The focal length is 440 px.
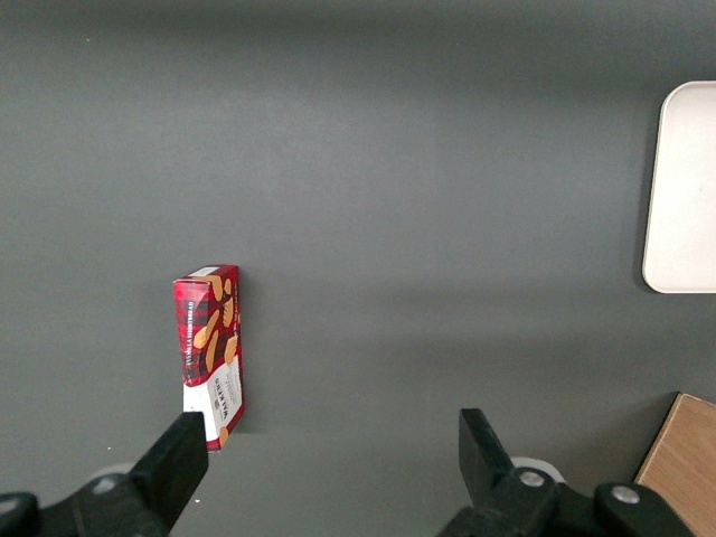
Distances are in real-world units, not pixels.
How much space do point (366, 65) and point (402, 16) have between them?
2.66 inches

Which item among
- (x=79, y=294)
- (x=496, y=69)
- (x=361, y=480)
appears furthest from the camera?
(x=361, y=480)

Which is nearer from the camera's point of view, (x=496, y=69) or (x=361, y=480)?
(x=496, y=69)

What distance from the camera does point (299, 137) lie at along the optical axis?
0.517 metres

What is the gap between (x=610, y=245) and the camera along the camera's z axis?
1.781 ft

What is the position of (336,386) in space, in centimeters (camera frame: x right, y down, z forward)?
(-3.3, 14.7, 56.9)

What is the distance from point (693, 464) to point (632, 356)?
137mm

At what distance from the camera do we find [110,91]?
50.6 cm

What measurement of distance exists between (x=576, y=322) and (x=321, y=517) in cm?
43.4

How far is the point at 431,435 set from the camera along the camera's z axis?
0.583 metres

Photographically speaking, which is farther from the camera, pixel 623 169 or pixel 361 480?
pixel 361 480

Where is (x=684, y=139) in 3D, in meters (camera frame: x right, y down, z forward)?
(0.390, -0.163, 0.521)

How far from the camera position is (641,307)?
0.557 m

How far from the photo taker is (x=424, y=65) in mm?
505

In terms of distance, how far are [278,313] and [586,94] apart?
46.0 cm

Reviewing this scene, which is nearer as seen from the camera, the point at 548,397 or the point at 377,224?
the point at 377,224

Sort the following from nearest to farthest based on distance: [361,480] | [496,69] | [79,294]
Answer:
[496,69] → [79,294] → [361,480]

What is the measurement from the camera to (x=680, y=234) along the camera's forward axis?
0.540m

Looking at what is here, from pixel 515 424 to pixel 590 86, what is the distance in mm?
436

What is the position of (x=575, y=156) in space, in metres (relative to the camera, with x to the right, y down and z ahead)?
(0.261, -0.144, 0.525)

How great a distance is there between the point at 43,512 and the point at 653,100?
0.648 metres

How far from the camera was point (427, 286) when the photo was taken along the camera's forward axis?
0.548m

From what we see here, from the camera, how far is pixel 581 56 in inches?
19.91
